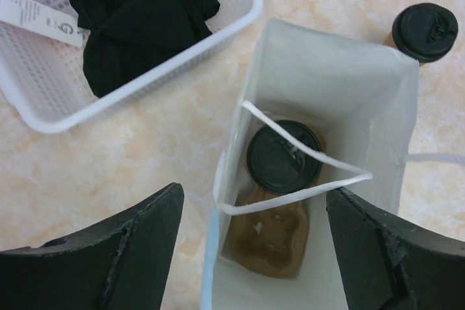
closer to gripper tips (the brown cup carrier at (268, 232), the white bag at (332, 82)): the white bag
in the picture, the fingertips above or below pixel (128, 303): above
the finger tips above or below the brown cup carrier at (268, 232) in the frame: above
